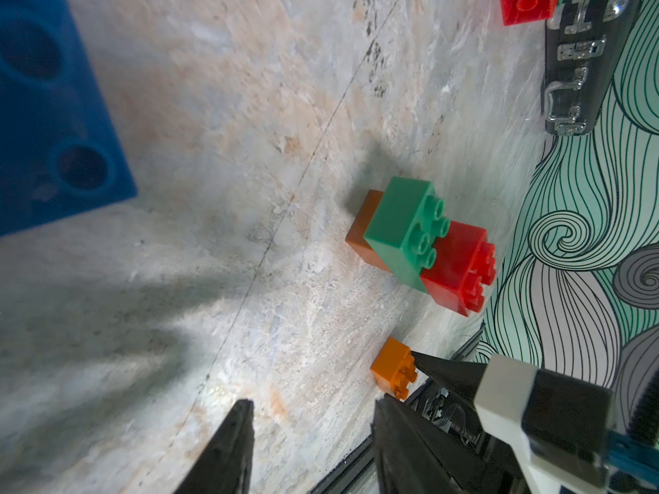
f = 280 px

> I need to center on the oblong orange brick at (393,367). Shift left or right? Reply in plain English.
In the photo, the oblong orange brick at (393,367) is found to the right of the gripper.
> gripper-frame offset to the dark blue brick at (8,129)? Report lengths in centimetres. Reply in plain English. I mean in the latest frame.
My fingers reach the dark blue brick at (8,129) once I move 4.6 centimetres left, 8.5 centimetres up and 1.7 centimetres back.
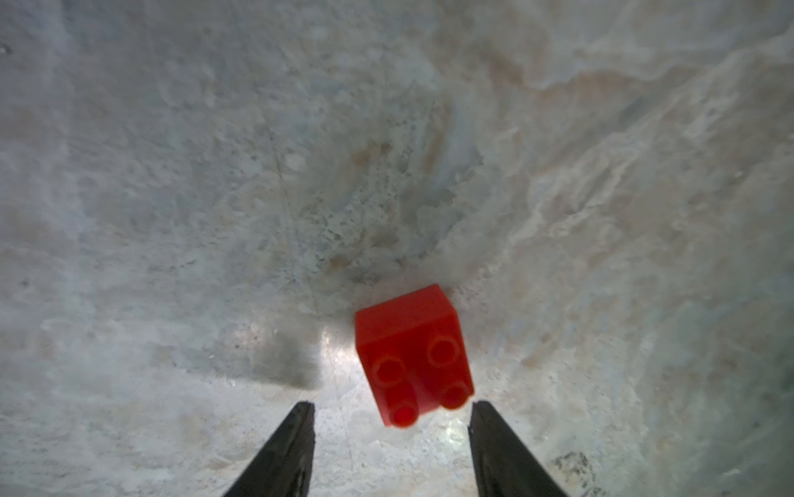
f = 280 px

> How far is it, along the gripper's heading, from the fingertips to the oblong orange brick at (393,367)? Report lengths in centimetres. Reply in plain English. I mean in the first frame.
Counting only the direction the gripper points, the oblong orange brick at (393,367) is ahead of the jaw tips by 9.5 centimetres.
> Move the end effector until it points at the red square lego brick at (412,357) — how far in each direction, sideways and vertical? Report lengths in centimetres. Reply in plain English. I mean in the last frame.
Pointing the fingers straight at the red square lego brick at (412,357) calls for a shift of 0.6 centimetres right and 2.5 centimetres up.
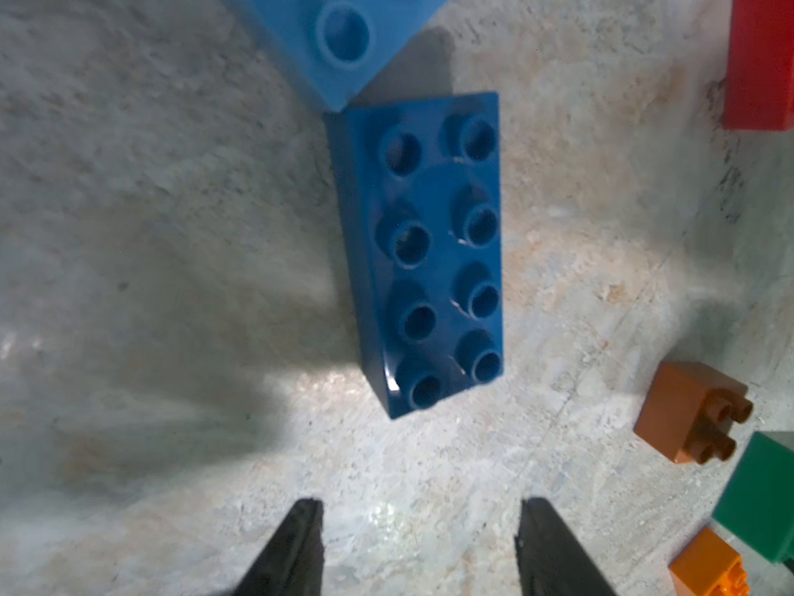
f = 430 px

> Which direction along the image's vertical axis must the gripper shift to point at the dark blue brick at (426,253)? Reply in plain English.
In the camera picture, the vertical way to aim at the dark blue brick at (426,253) is up.
